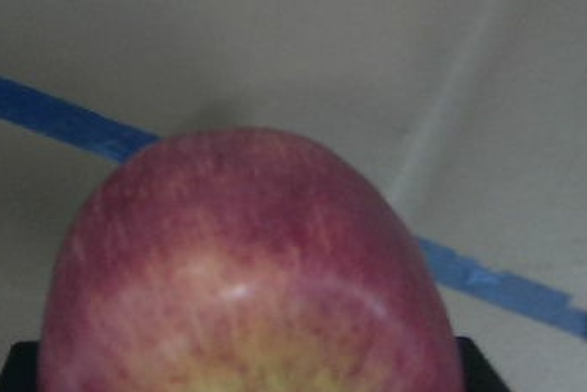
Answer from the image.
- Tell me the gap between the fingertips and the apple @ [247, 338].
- 4.2 centimeters
